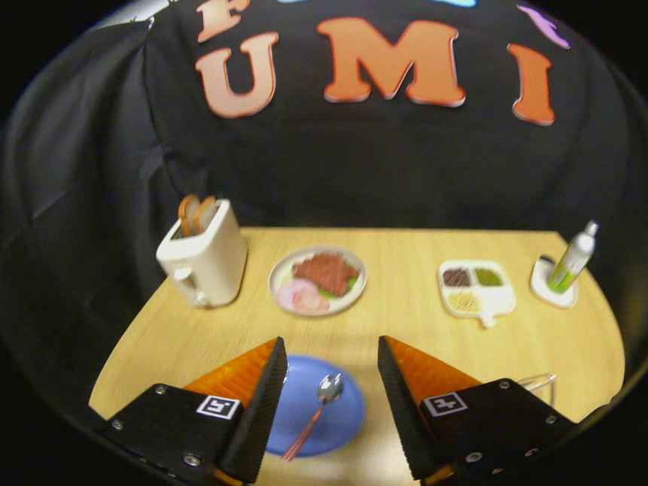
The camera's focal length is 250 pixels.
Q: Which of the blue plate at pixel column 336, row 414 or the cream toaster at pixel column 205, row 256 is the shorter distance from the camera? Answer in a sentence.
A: Measured from the camera, the closer of the blue plate at pixel column 336, row 414 and the cream toaster at pixel column 205, row 256 is the blue plate.
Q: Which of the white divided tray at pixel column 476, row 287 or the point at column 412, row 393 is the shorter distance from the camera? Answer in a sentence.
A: Measured from the camera, the closer of the white divided tray at pixel column 476, row 287 and the point at column 412, row 393 is the point at column 412, row 393.
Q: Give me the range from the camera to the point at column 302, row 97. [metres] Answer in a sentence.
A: The distance between the lens and the point at column 302, row 97 is 0.538 metres.
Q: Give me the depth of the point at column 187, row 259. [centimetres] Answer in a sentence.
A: The point at column 187, row 259 sits 37.7 centimetres from the camera.
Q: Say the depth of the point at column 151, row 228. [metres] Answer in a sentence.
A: Along the camera's viewing axis, the point at column 151, row 228 is 0.796 metres out.
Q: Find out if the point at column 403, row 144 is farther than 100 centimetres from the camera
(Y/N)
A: N
